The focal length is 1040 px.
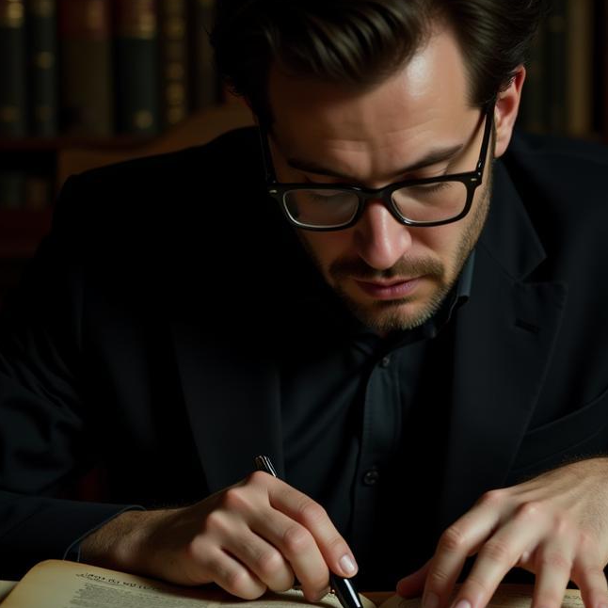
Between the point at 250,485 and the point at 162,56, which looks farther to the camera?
the point at 162,56

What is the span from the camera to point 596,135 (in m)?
2.84

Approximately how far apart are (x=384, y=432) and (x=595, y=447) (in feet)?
0.98

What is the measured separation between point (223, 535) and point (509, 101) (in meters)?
0.75

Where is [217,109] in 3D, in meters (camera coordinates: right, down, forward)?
(-0.15, -0.34, 1.83)

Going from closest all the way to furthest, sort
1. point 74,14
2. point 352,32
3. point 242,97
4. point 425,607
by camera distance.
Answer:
point 425,607 → point 352,32 → point 242,97 → point 74,14

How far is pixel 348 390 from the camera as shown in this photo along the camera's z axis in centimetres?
139

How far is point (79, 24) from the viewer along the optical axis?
2.77 metres

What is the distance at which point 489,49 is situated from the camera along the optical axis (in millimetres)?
1243

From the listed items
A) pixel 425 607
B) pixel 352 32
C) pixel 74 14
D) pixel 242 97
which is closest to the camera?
pixel 425 607

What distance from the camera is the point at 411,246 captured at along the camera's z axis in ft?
4.00

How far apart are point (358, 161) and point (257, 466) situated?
1.16 feet

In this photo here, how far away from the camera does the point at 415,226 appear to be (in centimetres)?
120

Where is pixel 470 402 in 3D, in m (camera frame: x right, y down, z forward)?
(0.21, 0.12, 1.31)

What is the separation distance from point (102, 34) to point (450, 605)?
2234 mm

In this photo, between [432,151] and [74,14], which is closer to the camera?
[432,151]

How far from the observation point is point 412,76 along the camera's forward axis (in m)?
1.16

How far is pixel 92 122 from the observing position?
2.81 meters

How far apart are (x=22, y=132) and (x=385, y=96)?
6.20ft

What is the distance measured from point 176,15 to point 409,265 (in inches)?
70.7

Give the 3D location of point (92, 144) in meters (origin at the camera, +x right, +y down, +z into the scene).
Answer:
(-0.56, -0.42, 2.79)

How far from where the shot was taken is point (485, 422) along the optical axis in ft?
4.27

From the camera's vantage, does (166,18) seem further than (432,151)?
Yes
